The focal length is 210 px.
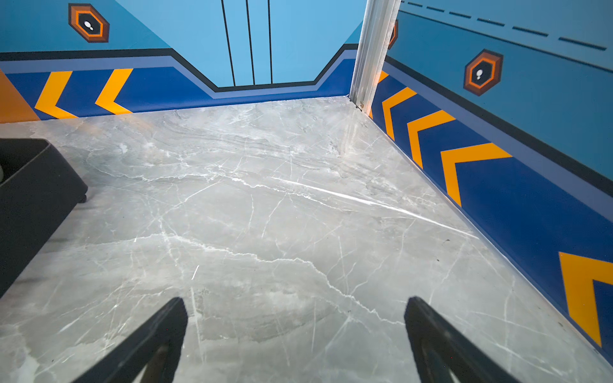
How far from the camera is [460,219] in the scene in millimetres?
244

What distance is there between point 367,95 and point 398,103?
0.088 meters

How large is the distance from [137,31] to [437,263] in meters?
0.494

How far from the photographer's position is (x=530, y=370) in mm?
153

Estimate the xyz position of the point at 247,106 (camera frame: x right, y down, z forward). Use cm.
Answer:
(-9.6, -13.8, 39.6)

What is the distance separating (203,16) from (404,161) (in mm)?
373

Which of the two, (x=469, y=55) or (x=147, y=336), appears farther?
(x=469, y=55)

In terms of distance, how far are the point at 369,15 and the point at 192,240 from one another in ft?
1.484

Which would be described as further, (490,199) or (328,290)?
(490,199)

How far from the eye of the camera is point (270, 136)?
335 millimetres

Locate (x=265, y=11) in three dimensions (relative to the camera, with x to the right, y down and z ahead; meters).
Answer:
(-0.057, -0.272, 0.357)

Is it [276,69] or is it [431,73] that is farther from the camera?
[276,69]

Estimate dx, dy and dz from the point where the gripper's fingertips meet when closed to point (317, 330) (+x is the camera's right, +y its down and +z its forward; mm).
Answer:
(13, 51, 67)

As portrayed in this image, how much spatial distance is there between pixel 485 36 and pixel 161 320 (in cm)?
38.5

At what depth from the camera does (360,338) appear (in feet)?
0.527

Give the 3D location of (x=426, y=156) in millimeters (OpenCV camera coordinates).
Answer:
(214, -48, 363)

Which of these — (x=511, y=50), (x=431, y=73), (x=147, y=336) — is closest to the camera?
(x=147, y=336)

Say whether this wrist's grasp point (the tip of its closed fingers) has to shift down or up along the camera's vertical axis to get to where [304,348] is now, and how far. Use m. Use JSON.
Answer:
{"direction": "down", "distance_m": 0.058}

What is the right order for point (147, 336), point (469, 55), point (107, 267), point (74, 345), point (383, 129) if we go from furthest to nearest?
point (383, 129) → point (469, 55) → point (107, 267) → point (74, 345) → point (147, 336)

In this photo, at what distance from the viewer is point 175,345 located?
84 millimetres

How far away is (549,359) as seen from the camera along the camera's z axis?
158 millimetres

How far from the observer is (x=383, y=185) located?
0.901 feet

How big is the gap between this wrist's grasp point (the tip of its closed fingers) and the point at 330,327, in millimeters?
88

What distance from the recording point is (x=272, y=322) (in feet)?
0.540

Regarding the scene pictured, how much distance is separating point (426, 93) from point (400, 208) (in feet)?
0.672

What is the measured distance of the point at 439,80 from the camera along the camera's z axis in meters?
0.318

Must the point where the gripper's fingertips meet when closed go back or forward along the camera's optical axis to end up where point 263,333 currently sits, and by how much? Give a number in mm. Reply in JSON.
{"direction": "forward", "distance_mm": 64}
